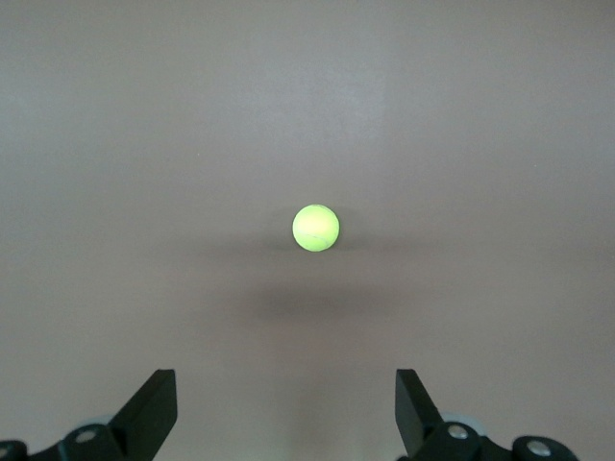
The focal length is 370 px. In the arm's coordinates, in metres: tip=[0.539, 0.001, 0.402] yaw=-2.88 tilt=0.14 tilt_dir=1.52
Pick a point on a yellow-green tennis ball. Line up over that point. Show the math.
Yellow-green tennis ball: pixel (314, 225)
Going straight down, the gripper lands at: (314, 222)
Offset right in the picture ≈ 0.001 m
Offset up in the picture ≈ -0.002 m
Picture right, in the arm's axes = (cos(yaw), sin(yaw)) = (cos(-2.88), sin(-2.88)) = (-0.966, -0.259)
Picture up, in the arm's axes = (-sin(yaw), cos(yaw)) = (0.259, -0.966)
Move = offset right * picture right + offset up * picture up = 0.001 * (-0.966, -0.259) + (-0.002) * (0.259, -0.966) = (-0.001, 0.002) m
New position = tip + move = (0.539, 0.001) + (-0.001, 0.002) = (0.538, 0.003) m
Length of the move = sqrt((-0.001)^2 + 0.002^2) = 0.002 m
Lined up before the move (within 0.02 m)? 0.002 < 0.02, so yes
